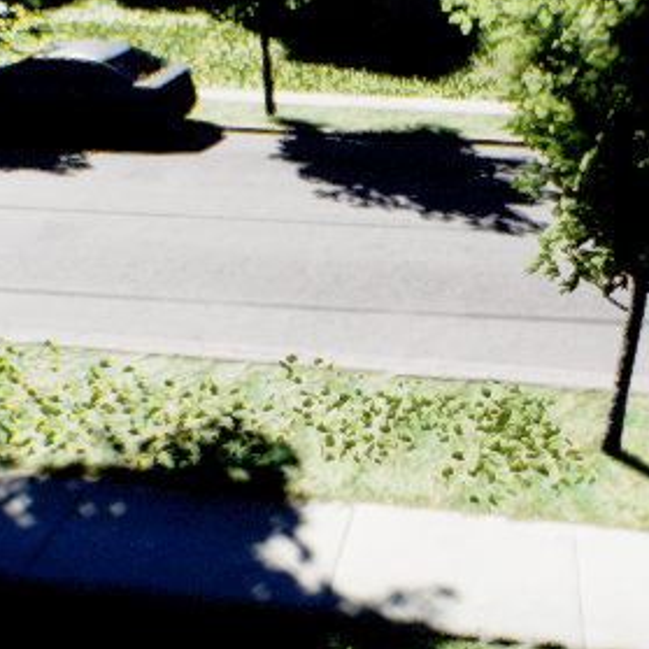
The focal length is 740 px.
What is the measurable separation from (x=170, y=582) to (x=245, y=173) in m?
9.57

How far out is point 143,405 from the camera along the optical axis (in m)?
7.48

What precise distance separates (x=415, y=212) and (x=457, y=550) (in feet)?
23.9

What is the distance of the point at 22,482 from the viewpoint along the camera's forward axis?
662 cm

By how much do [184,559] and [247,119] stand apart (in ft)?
41.9

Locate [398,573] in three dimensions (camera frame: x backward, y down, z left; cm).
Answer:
(-540, 183, -57)

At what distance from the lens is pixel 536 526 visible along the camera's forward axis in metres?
5.67

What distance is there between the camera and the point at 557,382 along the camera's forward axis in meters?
7.36

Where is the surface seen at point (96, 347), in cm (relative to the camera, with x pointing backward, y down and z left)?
(-850, 26, 240)

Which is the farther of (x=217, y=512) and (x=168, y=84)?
(x=168, y=84)

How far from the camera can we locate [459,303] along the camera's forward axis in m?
9.18

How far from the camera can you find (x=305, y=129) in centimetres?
1608

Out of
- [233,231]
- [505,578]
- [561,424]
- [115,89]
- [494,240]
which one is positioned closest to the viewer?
[505,578]

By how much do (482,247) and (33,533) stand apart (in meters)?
6.96

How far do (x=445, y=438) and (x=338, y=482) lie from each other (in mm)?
1081

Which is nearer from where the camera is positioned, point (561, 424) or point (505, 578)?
point (505, 578)

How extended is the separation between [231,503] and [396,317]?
356 cm

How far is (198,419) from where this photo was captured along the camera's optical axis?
23.7ft

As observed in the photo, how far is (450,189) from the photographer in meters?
12.8

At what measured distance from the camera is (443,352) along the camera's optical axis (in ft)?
26.9

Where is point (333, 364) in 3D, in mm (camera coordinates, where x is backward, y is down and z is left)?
(-7927, 424, -143)

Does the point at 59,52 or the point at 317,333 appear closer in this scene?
the point at 317,333

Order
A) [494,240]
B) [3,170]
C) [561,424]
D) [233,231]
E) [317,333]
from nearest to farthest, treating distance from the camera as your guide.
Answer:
[561,424] < [317,333] < [494,240] < [233,231] < [3,170]
